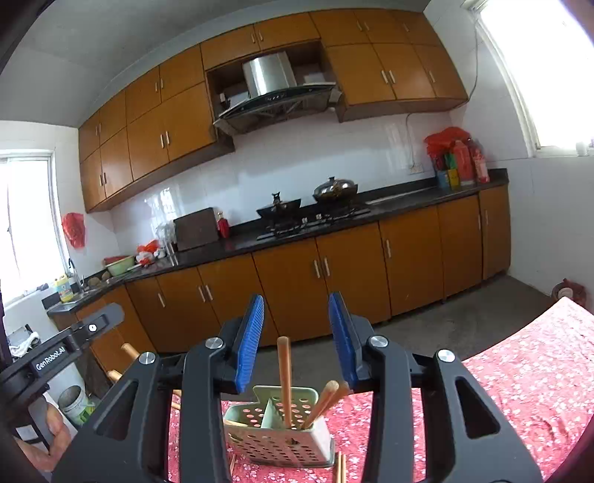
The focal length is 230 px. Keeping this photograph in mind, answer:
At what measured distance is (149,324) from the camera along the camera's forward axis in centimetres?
148.0

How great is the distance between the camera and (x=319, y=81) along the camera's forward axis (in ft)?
5.203

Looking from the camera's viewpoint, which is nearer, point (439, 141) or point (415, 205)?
point (415, 205)

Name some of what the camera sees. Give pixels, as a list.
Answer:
- utensil holder [282, 442]
- floral cloth [520, 372]
- upright wooden handle [285, 379]

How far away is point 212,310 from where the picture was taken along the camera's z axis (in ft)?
4.602

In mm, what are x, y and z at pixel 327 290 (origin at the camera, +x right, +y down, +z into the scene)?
(183, 290, 1342)

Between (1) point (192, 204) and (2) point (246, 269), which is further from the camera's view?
(1) point (192, 204)

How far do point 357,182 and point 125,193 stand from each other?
204.6 centimetres

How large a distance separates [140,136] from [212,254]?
3.799 feet

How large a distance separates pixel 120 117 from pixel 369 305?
249.8 cm

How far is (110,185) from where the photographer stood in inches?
57.89

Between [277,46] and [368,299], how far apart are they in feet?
6.123

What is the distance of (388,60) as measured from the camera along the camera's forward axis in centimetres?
119.0

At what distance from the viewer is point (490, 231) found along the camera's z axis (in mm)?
1199

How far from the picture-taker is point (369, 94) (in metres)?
1.267

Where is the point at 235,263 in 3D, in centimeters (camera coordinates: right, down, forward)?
(-36.2, 13.2, 132.6)

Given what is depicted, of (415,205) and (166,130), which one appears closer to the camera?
(415,205)

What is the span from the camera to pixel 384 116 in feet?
5.312
